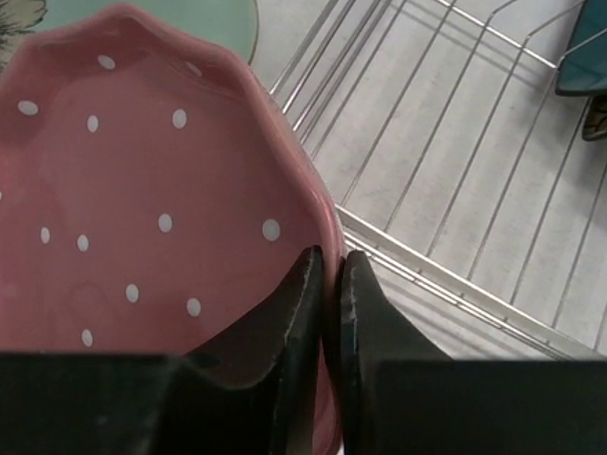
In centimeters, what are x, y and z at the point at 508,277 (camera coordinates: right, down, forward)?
(13.7, 3.3, 35.2)

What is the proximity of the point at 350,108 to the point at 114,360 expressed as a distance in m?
0.350

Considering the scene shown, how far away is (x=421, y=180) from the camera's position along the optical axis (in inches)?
14.33

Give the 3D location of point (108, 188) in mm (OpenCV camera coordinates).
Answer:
(-68, -14, 196)

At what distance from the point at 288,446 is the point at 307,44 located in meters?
0.334

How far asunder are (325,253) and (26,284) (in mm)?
144

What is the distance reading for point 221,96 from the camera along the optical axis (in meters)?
0.167

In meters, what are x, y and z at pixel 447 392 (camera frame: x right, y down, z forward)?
(0.009, 0.010, 0.033)

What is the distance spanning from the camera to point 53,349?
8.55 inches

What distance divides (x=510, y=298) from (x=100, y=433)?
1.141 feet

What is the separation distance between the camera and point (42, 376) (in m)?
0.036

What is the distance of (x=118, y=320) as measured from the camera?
0.642 feet

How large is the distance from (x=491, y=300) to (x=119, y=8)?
10.76 inches

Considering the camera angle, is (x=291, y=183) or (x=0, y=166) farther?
(x=0, y=166)

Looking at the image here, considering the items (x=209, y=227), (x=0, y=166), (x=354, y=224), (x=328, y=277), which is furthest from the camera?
(x=354, y=224)

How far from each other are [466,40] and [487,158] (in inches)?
3.83

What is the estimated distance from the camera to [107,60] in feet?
0.624

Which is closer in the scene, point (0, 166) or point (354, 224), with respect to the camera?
point (0, 166)

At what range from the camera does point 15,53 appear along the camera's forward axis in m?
0.200

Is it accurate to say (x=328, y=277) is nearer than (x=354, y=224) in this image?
Yes

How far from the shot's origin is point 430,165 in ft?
1.206

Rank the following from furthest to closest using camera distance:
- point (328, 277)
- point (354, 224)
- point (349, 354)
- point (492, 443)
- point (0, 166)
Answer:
point (354, 224) > point (0, 166) > point (328, 277) > point (349, 354) > point (492, 443)

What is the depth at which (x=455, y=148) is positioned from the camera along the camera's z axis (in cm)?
37.3
